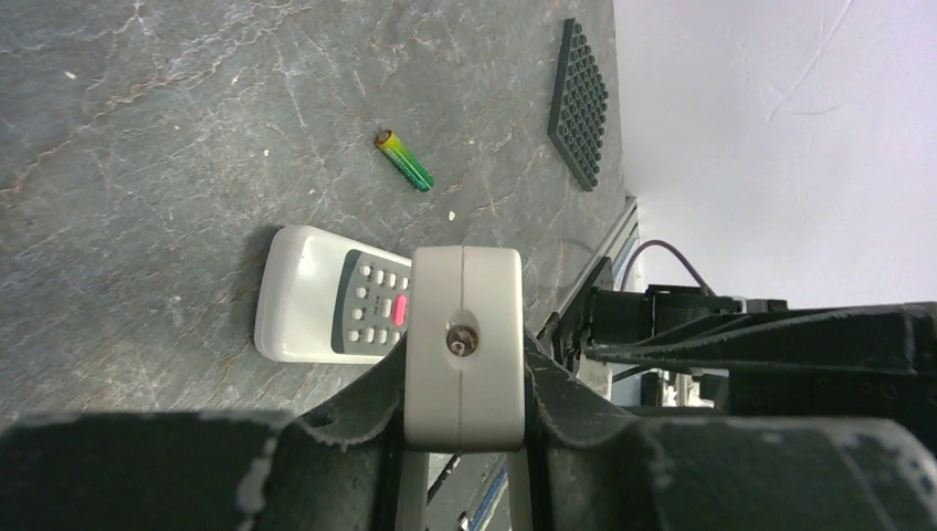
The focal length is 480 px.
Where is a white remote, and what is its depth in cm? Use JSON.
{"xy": [336, 282], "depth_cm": 19.8}
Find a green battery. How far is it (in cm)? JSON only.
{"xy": [388, 143], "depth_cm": 23.5}
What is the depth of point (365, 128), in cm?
23.2
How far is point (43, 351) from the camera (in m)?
0.128
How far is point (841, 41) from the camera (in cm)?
57.6
